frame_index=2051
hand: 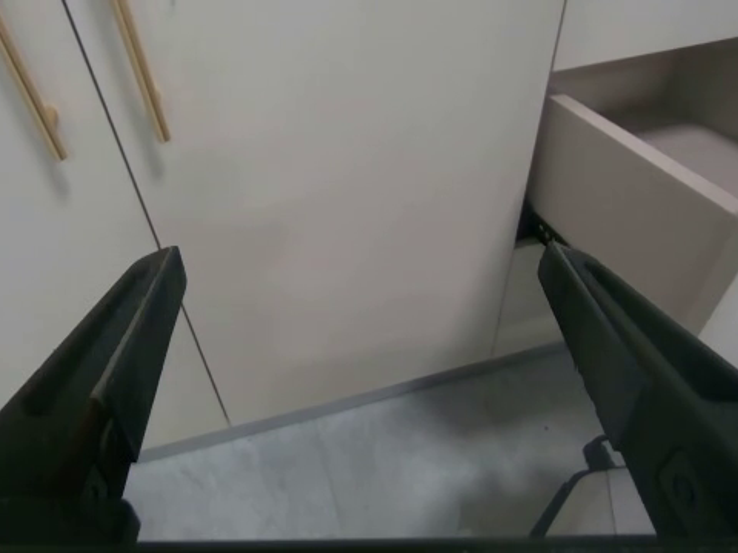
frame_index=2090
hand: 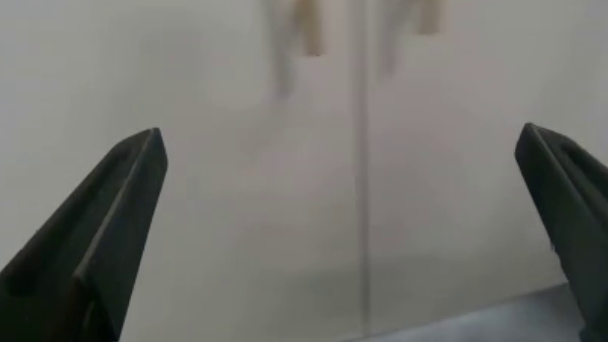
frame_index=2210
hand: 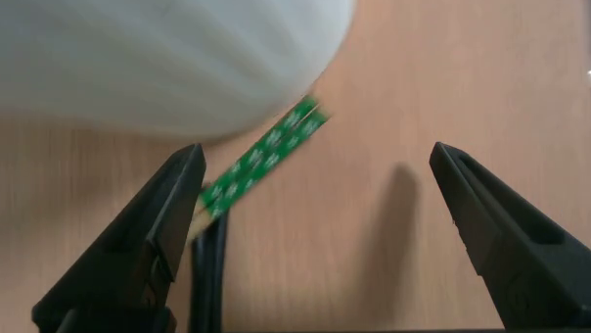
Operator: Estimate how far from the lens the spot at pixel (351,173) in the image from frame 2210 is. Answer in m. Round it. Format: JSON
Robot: {"value_m": 0.15}
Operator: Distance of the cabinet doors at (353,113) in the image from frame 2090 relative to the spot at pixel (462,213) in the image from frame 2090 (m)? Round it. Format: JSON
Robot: {"value_m": 0.15}
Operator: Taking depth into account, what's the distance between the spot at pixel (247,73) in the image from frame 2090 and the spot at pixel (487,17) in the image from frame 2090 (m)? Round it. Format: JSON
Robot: {"value_m": 0.15}
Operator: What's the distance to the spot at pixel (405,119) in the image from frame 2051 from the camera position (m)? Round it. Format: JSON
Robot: {"value_m": 0.38}
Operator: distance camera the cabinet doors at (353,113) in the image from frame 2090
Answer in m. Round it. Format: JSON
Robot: {"value_m": 0.31}
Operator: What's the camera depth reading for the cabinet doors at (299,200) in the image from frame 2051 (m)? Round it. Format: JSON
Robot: {"value_m": 0.40}
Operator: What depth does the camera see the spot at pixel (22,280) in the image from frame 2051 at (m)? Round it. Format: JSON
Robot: {"value_m": 0.37}
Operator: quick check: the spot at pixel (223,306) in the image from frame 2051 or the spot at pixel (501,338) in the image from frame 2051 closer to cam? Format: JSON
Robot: {"value": "spot at pixel (223,306) in the image from frame 2051"}
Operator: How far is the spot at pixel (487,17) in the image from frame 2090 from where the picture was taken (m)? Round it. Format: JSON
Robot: {"value_m": 0.29}
